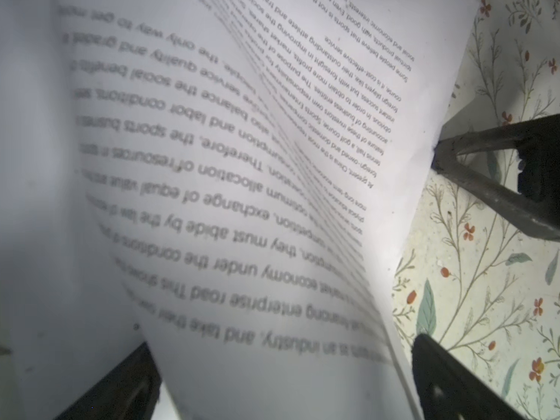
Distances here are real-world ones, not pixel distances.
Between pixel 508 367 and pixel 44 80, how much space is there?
0.30 m

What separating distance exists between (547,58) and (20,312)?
359mm

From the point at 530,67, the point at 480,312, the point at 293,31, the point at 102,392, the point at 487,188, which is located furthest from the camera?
the point at 530,67

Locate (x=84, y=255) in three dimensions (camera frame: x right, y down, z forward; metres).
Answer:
(-0.069, 0.015, 0.092)

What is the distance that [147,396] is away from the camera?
0.282ft

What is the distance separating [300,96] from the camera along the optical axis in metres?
0.12

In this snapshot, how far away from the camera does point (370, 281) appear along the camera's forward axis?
0.445 ft

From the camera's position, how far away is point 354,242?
0.13m

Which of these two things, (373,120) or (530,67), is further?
(530,67)

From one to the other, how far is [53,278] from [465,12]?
26.0cm

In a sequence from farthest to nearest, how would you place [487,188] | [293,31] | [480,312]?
[480,312] > [487,188] > [293,31]

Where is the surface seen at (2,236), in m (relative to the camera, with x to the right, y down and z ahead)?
(-0.089, 0.008, 0.084)

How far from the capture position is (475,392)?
6.6cm

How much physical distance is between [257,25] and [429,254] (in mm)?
150

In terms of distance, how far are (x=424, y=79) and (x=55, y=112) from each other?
7.10 inches

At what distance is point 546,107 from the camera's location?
7.81 inches

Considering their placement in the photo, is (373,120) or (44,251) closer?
(44,251)

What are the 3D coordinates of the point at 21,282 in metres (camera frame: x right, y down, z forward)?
(-0.085, 0.022, 0.086)

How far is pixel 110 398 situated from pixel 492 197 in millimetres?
189

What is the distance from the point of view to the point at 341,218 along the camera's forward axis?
0.421ft

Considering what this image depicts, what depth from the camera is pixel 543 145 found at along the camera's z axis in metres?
0.14

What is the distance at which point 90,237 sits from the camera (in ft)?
0.30
